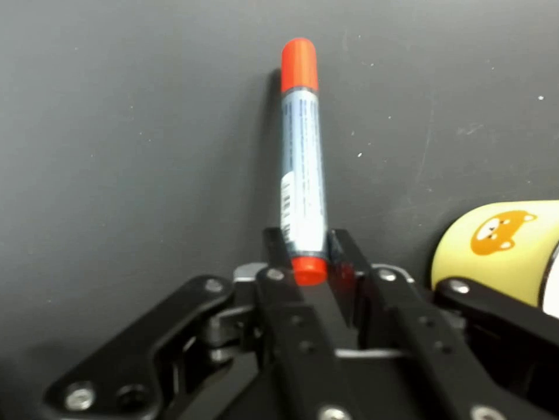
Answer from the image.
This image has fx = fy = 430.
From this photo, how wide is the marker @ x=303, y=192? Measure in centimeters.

1.7 centimeters

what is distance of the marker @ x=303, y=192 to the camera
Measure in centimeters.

17.3 centimeters

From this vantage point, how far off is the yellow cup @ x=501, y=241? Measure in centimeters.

20.4 centimeters

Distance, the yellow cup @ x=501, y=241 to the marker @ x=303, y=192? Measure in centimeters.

10.6 centimeters

